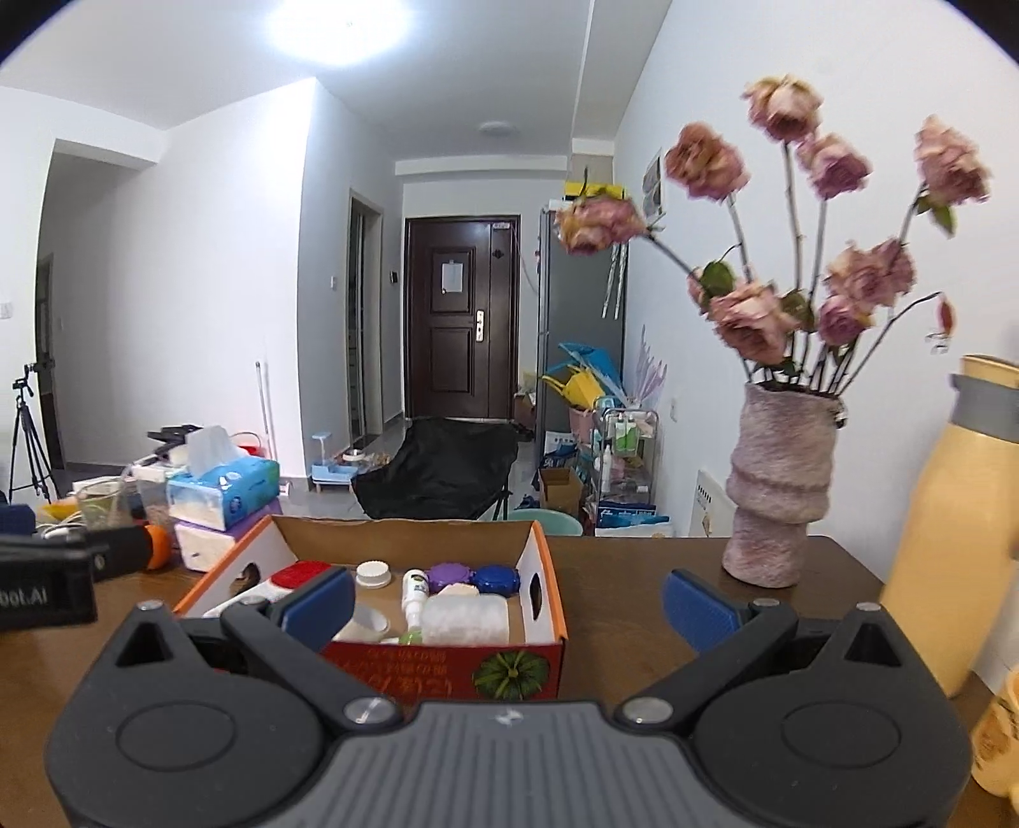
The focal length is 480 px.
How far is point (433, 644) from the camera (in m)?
0.325
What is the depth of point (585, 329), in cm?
290.9
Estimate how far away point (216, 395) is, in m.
2.620
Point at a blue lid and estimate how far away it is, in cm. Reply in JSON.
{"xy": [493, 579], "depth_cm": 50.6}
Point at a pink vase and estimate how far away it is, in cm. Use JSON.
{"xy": [780, 478], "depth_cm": 45.7}
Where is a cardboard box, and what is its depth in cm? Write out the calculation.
Pixel: (560, 484)
Opposite edges: (541, 493), (582, 493)
Apparent span = 582 − 541 = 41 px
True span ≈ 20.3 cm
Depth = focal length × true span / apparent span = 480 × 20.3 / 41 = 237.7 cm
